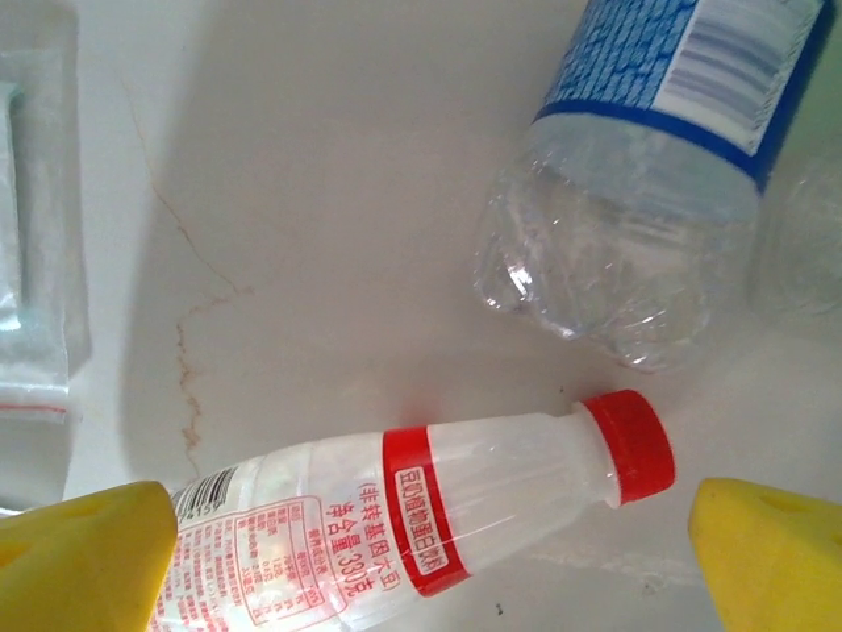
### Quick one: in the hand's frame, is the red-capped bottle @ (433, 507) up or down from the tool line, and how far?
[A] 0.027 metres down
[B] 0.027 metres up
[A]

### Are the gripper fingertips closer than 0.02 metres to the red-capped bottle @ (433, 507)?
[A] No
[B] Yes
[A]

